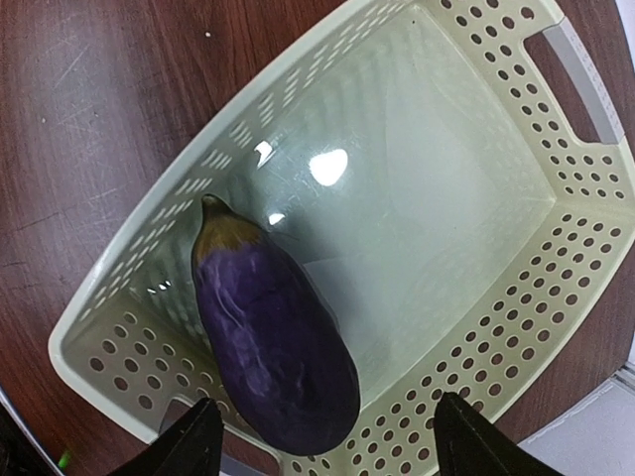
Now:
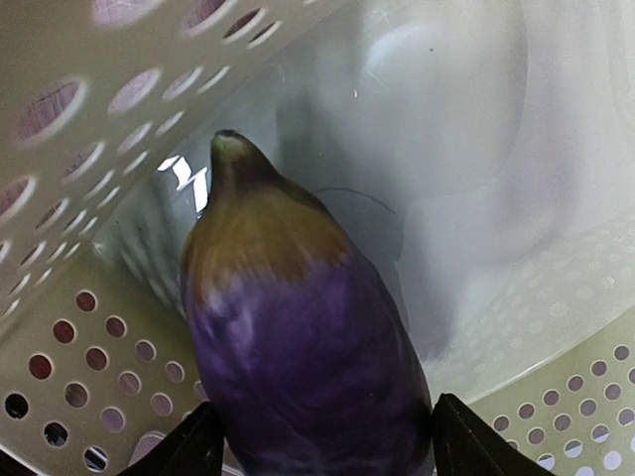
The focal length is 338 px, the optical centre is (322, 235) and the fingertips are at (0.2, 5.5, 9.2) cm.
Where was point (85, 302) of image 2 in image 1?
[129, 319]
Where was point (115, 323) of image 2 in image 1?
[148, 332]
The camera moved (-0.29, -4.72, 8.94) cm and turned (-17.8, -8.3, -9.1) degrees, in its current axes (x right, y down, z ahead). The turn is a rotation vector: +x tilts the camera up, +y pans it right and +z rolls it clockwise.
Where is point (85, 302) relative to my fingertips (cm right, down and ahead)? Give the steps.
In image 1: (129, 319)
Lens distortion: large, but it mostly cancels out here
With the camera's turn undone = (129, 319) rotated by (17.8, 8.3, 9.1) degrees = (190, 185)
Parallax in y = 185 - 302 = -117 px
Pixels from centre = 185 - 235 = -50 px
Depth = (focal length * move down - pixels from centre * move ahead) / parallax = (338 * (-4.72) - (-50) * 8.94) / (-117) = (-1595.36 - (-447)) / (-117) = -1148.36 / (-117) = 9.8 cm
Right of the camera ~ -8.5 cm
Down from the camera ~ 2.4 cm
Offset = (right, down, depth) - fingertips = (-8.5, 2.4, 9.8) - (0.2, 5.5, 9.2) = (-8.7, -3.1, 0.6) cm
Between the fingers? no
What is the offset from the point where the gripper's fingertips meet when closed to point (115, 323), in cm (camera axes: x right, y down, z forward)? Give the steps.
In image 1: (148, 332)
Lens distortion: large, but it mostly cancels out here
With the camera's turn undone = (148, 332) rotated by (17.8, 8.3, 9.1) degrees = (206, 200)
Parallax in y = 200 - 323 = -123 px
Pixels from centre = 200 - 235 = -35 px
Depth = (focal length * move down - pixels from centre * move ahead) / parallax = (338 * (-4.72) - (-35) * 8.94) / (-123) = (-1595.36 - (-312.9)) / (-123) = -1282.46 / (-123) = 10.4 cm
Right of the camera ~ -7.5 cm
Down from the camera ~ 3.2 cm
Offset = (right, down, depth) - fingertips = (-7.5, 3.2, 10.4) - (0.2, 5.5, 9.2) = (-7.7, -2.3, 1.2) cm
Between the fingers? no
